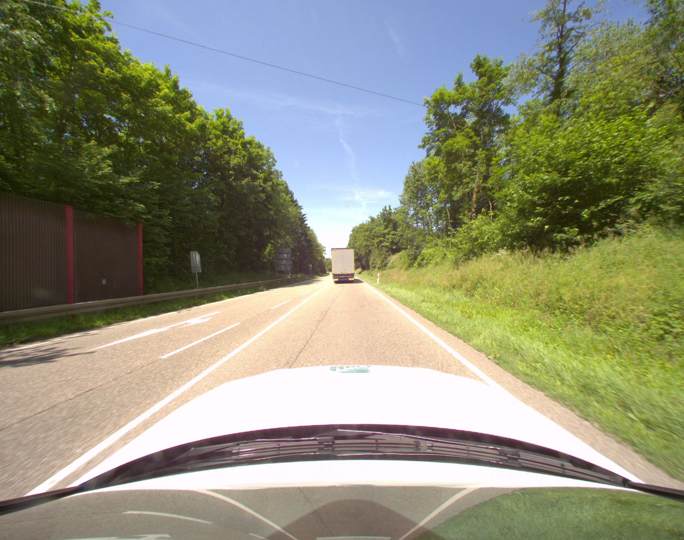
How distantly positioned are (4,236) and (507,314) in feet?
49.0

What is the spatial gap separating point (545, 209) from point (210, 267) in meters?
22.7

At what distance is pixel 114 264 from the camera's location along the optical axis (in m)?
11.1

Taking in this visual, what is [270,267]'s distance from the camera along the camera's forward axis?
42.6 metres

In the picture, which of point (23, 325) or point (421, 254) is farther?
point (421, 254)

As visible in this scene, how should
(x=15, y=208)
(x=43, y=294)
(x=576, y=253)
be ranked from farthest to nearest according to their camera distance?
1. (x=43, y=294)
2. (x=15, y=208)
3. (x=576, y=253)

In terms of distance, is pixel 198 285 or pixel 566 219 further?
pixel 198 285

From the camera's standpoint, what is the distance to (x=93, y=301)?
10169 millimetres

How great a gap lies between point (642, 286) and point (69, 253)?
16386 millimetres

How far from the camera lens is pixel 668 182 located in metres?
6.18

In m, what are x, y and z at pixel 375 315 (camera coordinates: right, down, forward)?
(0.97, 1.54, 8.50)

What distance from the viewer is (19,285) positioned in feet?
26.2

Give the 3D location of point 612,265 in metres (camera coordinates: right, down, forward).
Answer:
(6.16, -0.07, 5.93)

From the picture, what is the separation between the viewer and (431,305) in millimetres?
9553

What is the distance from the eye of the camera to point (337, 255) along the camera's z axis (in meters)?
28.0

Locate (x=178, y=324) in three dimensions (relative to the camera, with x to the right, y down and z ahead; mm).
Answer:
(-5123, 1686, 7787)

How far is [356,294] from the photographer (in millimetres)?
15860

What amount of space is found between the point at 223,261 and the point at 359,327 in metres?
23.3

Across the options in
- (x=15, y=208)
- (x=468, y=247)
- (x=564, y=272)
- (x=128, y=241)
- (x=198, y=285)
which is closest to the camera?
(x=564, y=272)

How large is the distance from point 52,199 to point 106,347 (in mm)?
7866

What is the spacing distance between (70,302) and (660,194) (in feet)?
60.4

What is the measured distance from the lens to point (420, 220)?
34745 mm

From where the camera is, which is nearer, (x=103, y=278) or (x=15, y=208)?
(x=15, y=208)
